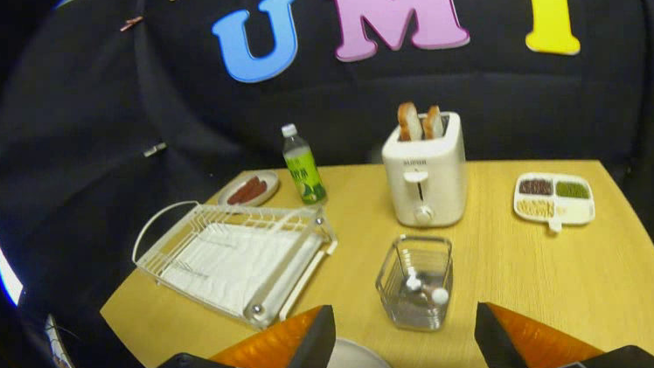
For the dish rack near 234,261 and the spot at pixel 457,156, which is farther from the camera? the dish rack near 234,261
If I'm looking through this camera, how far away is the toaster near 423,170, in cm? 40.2 cm
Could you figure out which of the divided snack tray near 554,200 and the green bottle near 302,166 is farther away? the green bottle
